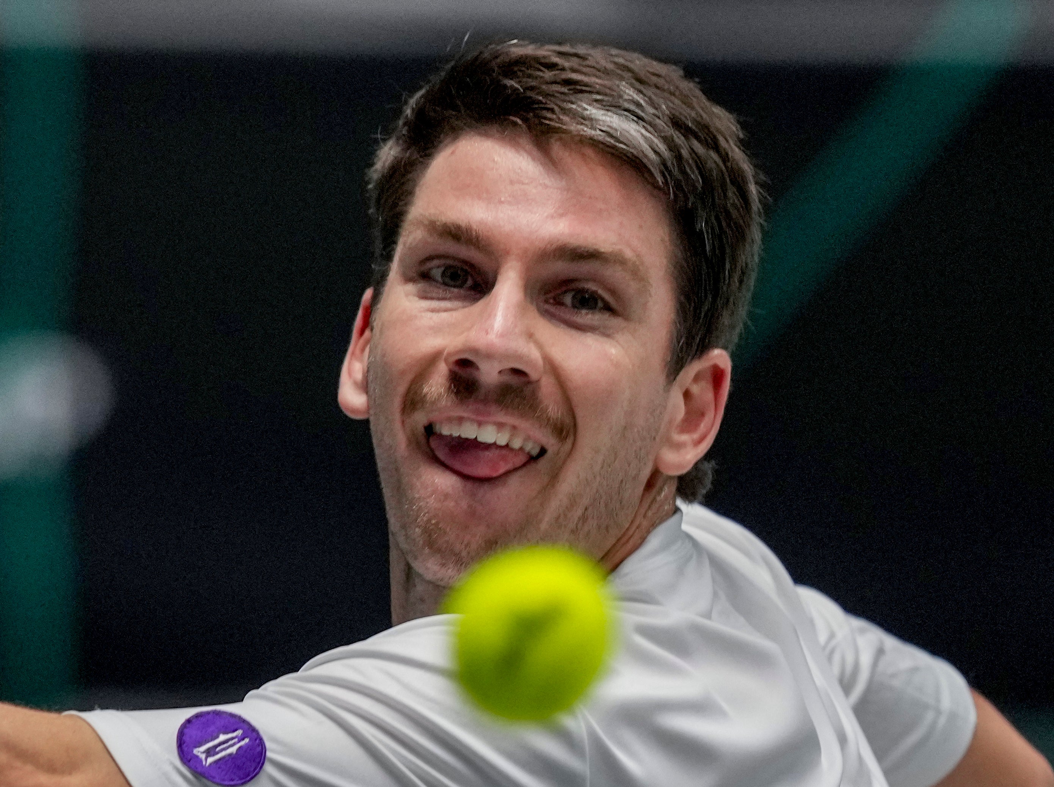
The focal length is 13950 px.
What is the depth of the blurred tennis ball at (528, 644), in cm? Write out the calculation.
Endpoints: (532, 545), (531, 721)
True size ≈ 7.4 cm
Size in pixels = √((532 − 531)² + (721 − 545)²) = 176 px
Depth = focal length × true size / size in pixels = 13950 × 7.4 / 176 = 586.5 cm
